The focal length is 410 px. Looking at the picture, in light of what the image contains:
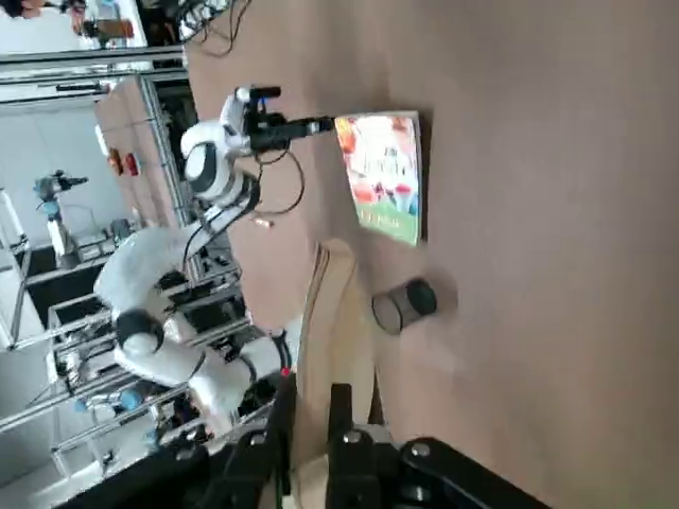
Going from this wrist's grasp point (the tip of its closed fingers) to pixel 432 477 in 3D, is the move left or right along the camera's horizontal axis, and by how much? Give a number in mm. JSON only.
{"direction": "right", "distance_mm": 29}

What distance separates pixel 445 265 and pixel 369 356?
585 mm

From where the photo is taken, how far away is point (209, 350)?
1167 millimetres

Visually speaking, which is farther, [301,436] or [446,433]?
[446,433]

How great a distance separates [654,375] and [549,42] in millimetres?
432

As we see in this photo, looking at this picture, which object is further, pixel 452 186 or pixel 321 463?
pixel 452 186

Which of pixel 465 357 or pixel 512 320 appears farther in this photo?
pixel 465 357

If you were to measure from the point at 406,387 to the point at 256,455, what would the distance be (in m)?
0.952

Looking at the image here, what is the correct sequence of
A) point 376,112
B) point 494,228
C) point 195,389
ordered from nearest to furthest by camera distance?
1. point 494,228
2. point 376,112
3. point 195,389

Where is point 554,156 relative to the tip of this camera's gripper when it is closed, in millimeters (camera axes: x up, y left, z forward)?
(184, -284, 371)

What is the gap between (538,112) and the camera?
20.72 inches

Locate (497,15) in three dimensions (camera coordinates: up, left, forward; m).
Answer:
(0.315, -0.204, 0.532)

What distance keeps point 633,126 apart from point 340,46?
1.831 ft

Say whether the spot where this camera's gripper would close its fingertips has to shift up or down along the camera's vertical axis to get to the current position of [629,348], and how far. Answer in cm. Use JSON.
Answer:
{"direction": "down", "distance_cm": 6.4}

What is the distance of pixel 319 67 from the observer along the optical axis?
34.89 inches

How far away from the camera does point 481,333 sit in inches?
28.93

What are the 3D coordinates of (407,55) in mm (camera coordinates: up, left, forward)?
(333, -111, 677)

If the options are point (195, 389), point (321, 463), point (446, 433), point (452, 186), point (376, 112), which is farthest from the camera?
point (195, 389)

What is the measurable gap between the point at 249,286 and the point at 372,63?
1243 mm

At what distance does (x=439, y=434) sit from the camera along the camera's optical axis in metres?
0.938

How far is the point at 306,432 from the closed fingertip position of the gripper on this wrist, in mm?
25

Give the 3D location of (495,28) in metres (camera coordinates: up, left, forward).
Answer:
(0.302, -0.205, 0.538)

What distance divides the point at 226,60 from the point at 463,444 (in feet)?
4.107

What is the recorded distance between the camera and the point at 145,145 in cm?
243.9

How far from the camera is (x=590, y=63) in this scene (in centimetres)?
46.2

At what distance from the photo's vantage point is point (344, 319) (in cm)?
18.1

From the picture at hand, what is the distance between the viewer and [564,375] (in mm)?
616
